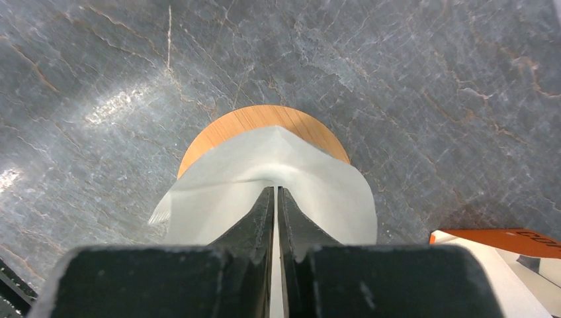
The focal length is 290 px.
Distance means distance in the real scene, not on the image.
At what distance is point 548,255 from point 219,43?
409mm

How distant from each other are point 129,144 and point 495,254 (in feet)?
1.492

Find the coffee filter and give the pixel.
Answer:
[264,172]

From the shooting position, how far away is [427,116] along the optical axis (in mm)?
341

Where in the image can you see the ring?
[251, 119]

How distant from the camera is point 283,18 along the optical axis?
303 mm

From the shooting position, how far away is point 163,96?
1.019 ft

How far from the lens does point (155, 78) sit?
306mm

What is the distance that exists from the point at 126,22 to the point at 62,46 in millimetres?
71

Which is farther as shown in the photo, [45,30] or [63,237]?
[63,237]

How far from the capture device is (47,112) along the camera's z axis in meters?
0.305

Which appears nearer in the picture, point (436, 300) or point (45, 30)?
point (436, 300)

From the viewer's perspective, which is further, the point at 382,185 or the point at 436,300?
the point at 382,185

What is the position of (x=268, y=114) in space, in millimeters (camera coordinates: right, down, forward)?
(-7, -28, 180)

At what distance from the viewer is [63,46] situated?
292 millimetres

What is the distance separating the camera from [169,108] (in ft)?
1.030

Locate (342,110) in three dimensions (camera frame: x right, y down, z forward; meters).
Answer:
(0.073, -0.056, 0.331)

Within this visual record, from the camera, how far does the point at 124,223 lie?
33.9 centimetres

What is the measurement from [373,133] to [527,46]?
206 mm
